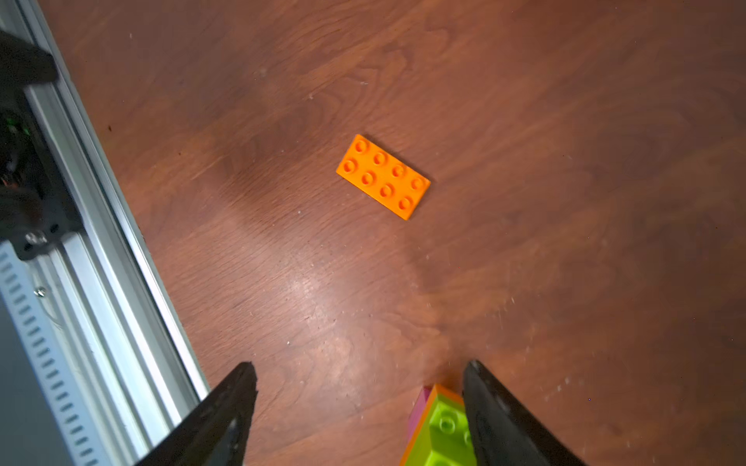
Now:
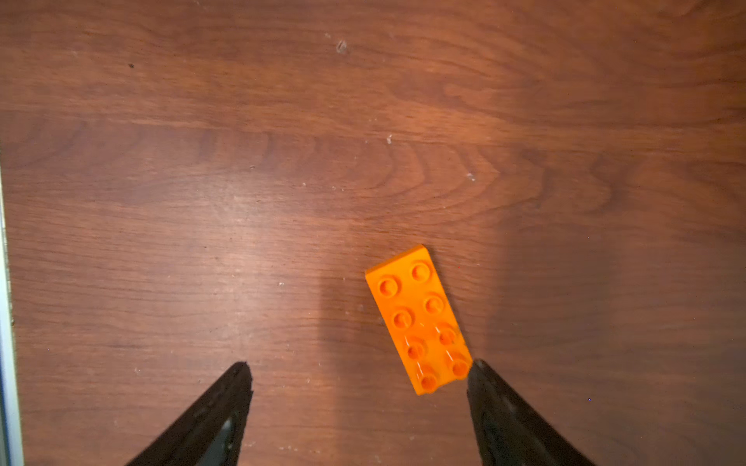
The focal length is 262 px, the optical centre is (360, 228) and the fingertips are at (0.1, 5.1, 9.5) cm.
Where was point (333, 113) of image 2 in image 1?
[278, 105]
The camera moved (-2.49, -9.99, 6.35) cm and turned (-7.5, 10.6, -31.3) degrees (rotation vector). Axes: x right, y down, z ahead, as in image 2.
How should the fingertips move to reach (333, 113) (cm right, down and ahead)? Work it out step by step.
Same point in image 1: (278, 105)
Lens distortion: small
Corrected for the turn = (278, 105) rotated by (7.5, -10.6, 31.3) degrees = (314, 10)
Disparity in y = 10 - 113 = -103 px
Pixels from centre = 10 - 228 = -218 px
Depth = (focal length * move down - pixels from centre * move ahead) / disparity = (262 * (-9.99) - (-218) * 6.35) / (-103) = (-2617.38 - (-1384.3)) / (-103) = -1233.08 / (-103) = 12.0 cm
Right of the camera: about -1.2 cm
Down from the camera: about -4.9 cm
From the fingertips = (right, down, depth) - fingertips = (-1.2, -4.9, 12.0) - (0.1, 5.1, 9.5) = (-1.3, -10.0, 2.5) cm
Between the fingers? no
